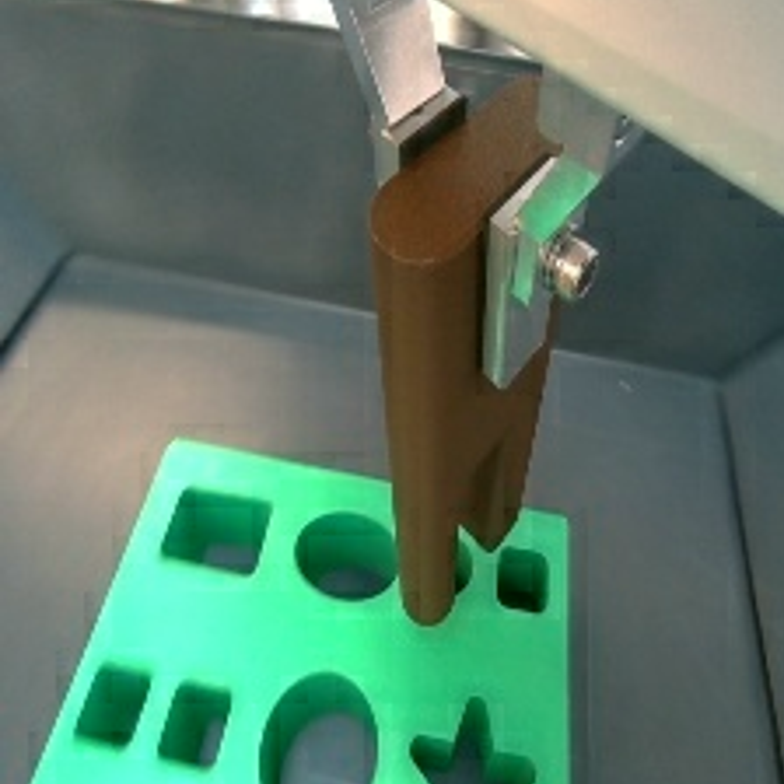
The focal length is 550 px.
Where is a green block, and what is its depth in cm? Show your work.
Pixel: (218, 638)
Edge pixels: (85, 656), (565, 656)
Size in pixels = 565 - 85 = 480 px
Actual size ≈ 22.9 cm
Depth = focal length * actual size / size in pixels = 550 * 22.9 / 480 = 26.2 cm
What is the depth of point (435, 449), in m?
0.148
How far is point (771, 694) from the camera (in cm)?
31.5
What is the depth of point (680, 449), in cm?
39.4
